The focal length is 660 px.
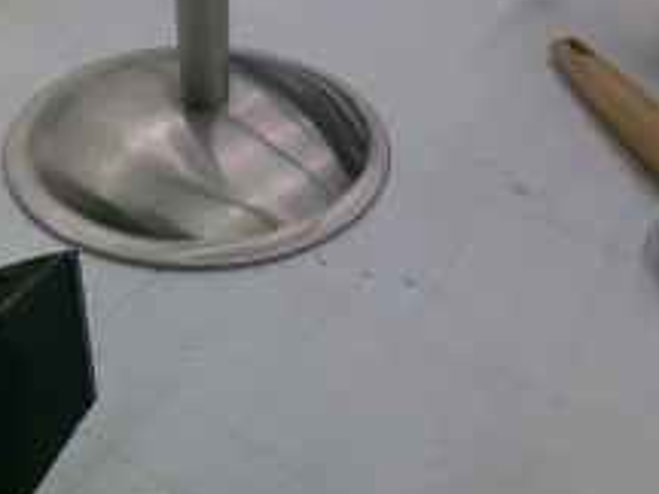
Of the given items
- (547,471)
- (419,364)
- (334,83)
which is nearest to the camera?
(547,471)

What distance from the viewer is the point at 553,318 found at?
214 mm

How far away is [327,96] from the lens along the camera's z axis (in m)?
0.294

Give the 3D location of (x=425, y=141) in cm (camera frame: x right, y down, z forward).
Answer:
(4.1, -4.5, 28.4)

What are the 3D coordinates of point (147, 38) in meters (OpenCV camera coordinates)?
(-0.089, -0.103, 0.326)

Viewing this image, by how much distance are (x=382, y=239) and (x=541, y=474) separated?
0.095m

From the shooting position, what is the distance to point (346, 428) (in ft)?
0.581

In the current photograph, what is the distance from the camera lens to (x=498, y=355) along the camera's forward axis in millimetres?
201

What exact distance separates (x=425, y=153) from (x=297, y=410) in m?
0.136

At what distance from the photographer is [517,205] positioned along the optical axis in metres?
0.257

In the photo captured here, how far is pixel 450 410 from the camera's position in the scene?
185 mm

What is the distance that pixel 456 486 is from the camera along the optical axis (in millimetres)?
168

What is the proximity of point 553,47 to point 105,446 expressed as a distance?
0.962ft

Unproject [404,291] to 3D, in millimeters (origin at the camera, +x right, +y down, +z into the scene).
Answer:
(24, 14, 216)

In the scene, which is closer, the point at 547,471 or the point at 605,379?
the point at 547,471

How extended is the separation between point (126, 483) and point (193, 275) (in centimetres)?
7.1

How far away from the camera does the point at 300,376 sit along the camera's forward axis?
0.618 feet

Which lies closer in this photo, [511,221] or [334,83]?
[511,221]

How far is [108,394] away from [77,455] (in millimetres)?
18

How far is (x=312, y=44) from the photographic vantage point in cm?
33.9

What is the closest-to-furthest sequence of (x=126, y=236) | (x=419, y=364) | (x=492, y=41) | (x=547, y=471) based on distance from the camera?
(x=547, y=471), (x=419, y=364), (x=126, y=236), (x=492, y=41)

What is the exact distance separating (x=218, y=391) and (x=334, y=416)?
0.032m

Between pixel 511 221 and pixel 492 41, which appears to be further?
pixel 492 41
